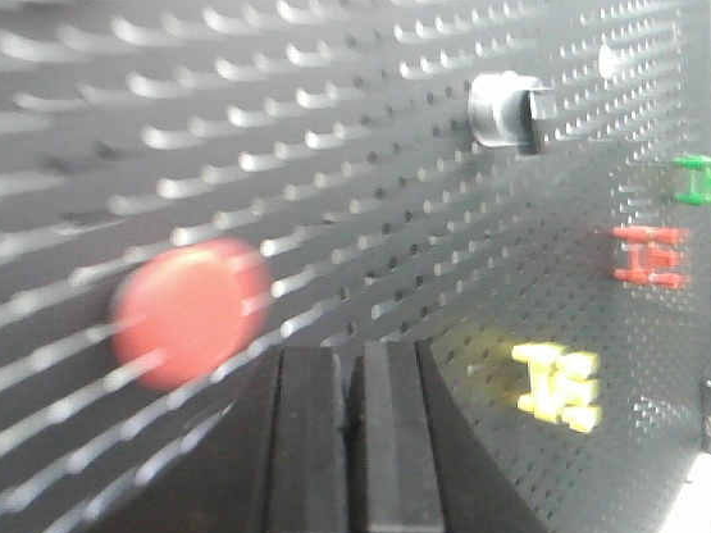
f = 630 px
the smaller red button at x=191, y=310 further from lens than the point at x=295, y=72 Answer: No
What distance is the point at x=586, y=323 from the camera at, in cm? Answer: It's roughly 44.8 cm from the lens.
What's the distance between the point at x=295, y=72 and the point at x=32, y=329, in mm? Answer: I get 122 mm.
